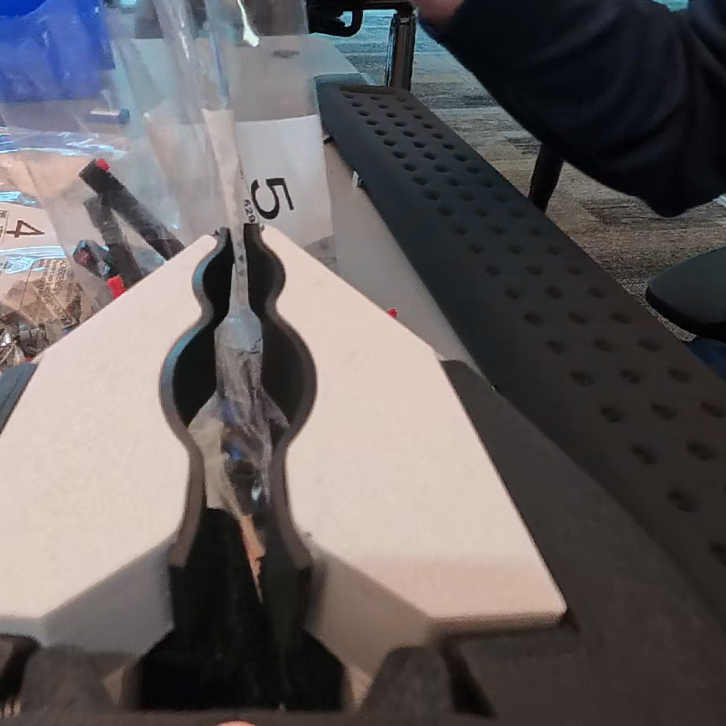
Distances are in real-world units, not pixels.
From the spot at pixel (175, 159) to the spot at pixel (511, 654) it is 11.8 cm.
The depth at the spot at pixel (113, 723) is 5.2 cm.
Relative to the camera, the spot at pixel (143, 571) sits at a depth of 6.7 cm.
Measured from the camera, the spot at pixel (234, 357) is 16.4 cm away.
